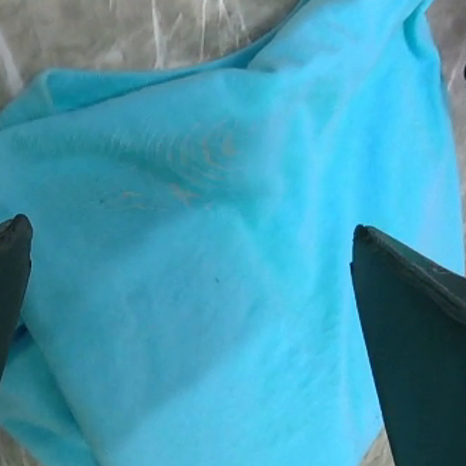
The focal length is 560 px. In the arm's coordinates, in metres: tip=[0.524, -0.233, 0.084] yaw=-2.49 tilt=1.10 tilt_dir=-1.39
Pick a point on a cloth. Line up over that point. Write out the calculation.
Cloth: pixel (187, 368)
Spot straight below the gripper: (107, 226)
Error right in the picture ≈ 0.033 m
Error up in the picture ≈ -0.053 m
Picture right, in the arm's axes = (cos(yaw), sin(yaw)) = (cos(-2.49), sin(-2.49)) = (-0.795, -0.606)
Picture up, in the arm's axes = (-sin(yaw), cos(yaw)) = (0.606, -0.795)
Move = error right × picture right + error up × picture up = 0.033 × (-0.795, -0.606) + (-0.053) × (0.606, -0.795) = (-0.058, 0.022) m
New position = tip + move = (0.524, -0.233) + (-0.058, 0.022) = (0.466, -0.211) m
Distance to move = √((-0.058)² + 0.022²) = 0.062 m
Lined up before moving (within 0.02 m)? 0.062 ≥ 0.02, so no
